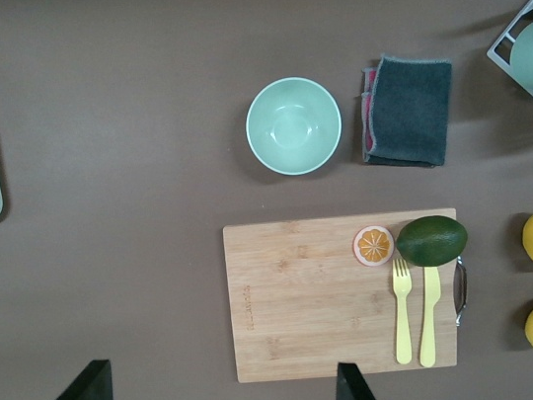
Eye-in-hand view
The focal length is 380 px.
1. How far apart sideways are the gripper tips and the cutting board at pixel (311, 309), and in what direction, in mm? Digits only. Count right as positive.
+99
2. What depth does the camera see the cutting board at, in mm? Digits only.
558
